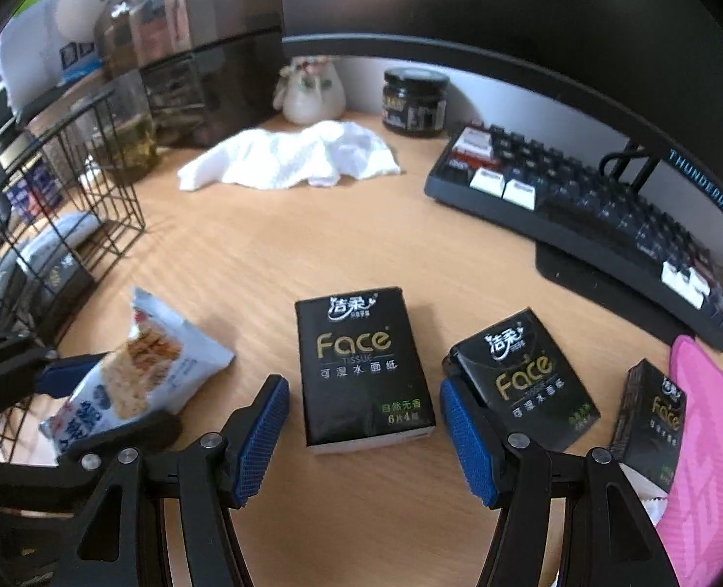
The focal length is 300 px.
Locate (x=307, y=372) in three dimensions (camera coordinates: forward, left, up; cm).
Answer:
(10.5, 1.9, -2.8)

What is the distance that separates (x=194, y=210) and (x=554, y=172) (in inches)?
10.76

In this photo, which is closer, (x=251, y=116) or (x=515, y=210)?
(x=515, y=210)

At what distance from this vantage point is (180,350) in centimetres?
11.0

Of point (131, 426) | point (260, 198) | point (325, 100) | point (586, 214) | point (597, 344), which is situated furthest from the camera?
point (325, 100)

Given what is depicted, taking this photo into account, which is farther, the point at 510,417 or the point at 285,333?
the point at 285,333

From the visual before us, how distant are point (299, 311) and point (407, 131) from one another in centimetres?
22.2

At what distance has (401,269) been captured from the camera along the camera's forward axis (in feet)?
0.529

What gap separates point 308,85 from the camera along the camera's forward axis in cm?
25.0

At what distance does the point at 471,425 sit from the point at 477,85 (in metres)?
0.299

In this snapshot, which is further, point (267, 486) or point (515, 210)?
point (515, 210)

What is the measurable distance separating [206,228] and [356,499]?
7.34 inches

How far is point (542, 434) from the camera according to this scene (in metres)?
0.087

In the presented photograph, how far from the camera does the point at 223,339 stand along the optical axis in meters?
0.137

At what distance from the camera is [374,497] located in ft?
0.313

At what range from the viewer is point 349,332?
0.376 ft

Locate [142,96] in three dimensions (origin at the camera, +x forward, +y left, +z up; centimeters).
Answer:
(20.4, 23.0, 21.0)

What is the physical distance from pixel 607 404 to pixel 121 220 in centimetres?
37.5

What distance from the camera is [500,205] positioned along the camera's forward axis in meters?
0.171

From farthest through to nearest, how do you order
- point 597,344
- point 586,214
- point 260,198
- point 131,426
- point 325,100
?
point 325,100, point 260,198, point 586,214, point 597,344, point 131,426

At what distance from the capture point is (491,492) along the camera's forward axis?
2.31 inches

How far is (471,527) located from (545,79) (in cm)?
19.9

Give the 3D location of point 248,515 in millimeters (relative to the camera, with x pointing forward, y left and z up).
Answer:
(89, 44, -86)
